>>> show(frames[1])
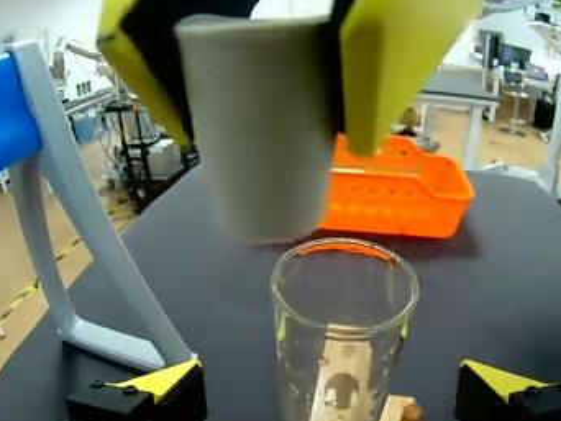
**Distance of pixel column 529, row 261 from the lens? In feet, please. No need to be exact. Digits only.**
1

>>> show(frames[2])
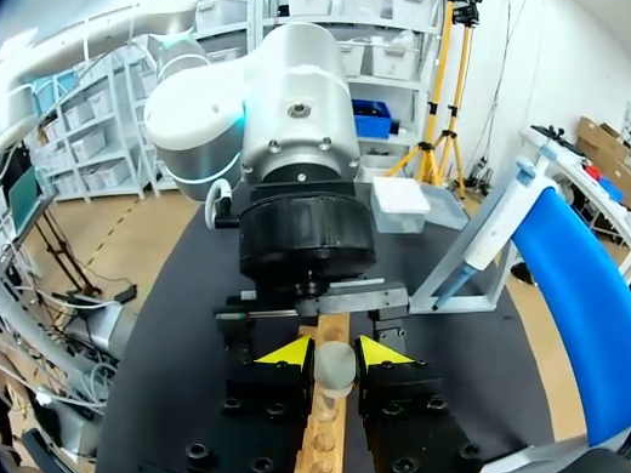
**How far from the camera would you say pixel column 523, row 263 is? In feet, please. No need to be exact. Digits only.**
4

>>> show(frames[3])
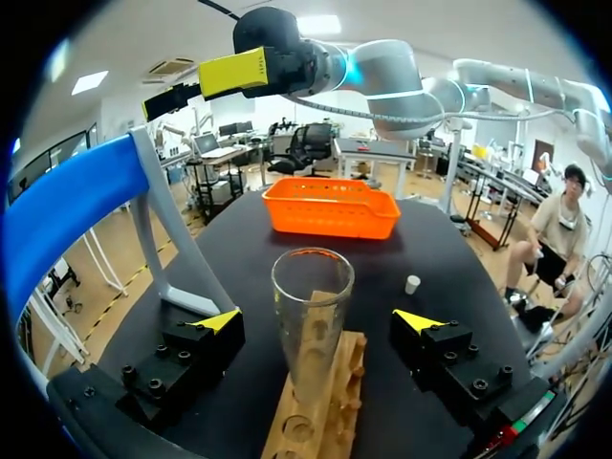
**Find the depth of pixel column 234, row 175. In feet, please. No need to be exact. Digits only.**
8

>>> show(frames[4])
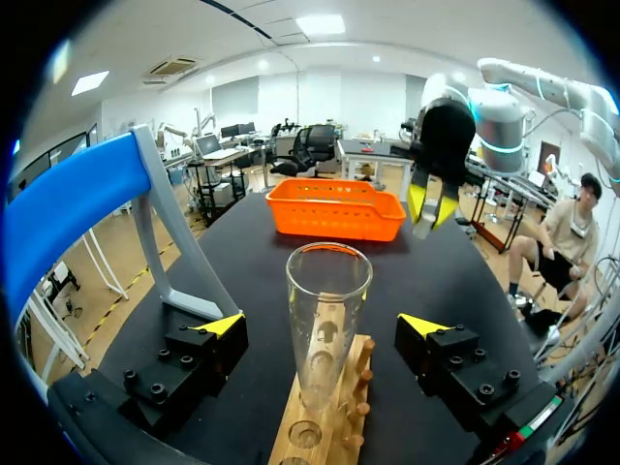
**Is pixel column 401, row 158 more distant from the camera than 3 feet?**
Yep

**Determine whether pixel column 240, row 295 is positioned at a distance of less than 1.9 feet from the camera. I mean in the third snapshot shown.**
Yep

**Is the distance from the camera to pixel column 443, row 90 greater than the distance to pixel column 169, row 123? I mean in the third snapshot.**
Nope

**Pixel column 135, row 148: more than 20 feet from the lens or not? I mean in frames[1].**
Nope

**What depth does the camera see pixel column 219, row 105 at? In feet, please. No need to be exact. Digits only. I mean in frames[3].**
15

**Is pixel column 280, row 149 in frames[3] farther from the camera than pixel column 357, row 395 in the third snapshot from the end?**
Yep

